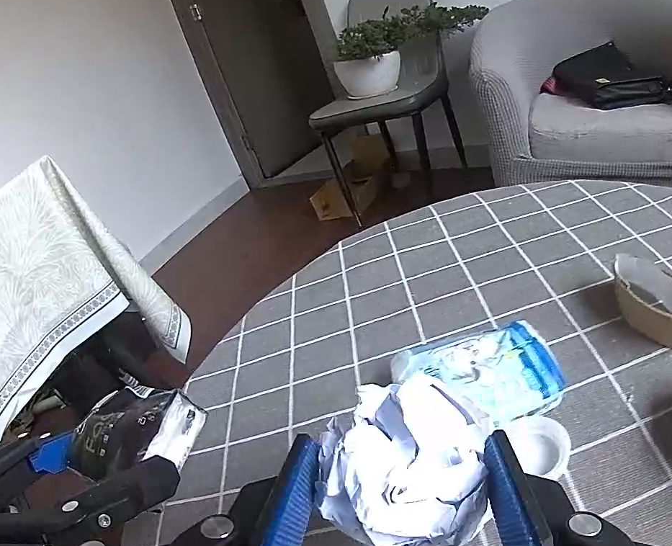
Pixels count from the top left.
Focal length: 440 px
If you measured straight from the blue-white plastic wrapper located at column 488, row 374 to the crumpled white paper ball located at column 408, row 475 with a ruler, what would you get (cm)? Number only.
9.8

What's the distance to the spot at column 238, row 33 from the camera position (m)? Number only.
2.266

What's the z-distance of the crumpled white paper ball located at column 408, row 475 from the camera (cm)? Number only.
10.0

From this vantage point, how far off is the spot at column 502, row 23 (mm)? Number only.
1014

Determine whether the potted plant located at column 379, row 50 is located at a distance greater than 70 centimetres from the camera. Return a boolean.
true

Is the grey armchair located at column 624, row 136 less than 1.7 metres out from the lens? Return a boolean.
true

